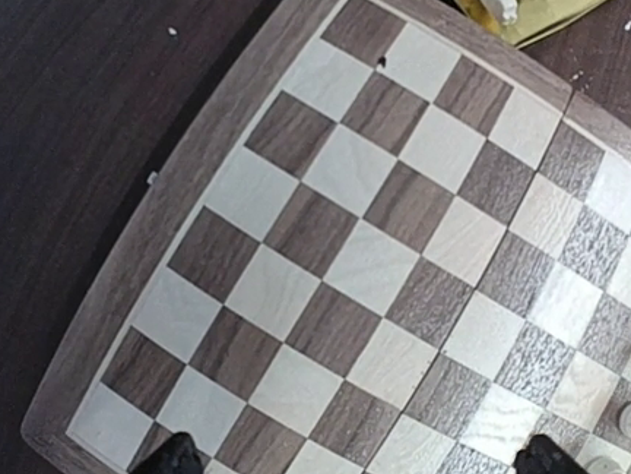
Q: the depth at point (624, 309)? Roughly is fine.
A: It's about 199 mm away.
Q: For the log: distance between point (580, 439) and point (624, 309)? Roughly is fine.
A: Around 65 mm.
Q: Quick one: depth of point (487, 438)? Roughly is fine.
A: About 196 mm from the camera.
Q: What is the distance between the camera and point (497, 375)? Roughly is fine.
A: 198 mm.
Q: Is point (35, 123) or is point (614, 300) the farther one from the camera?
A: Point (35, 123), I'd say.
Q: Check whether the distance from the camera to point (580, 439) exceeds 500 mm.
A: Nope
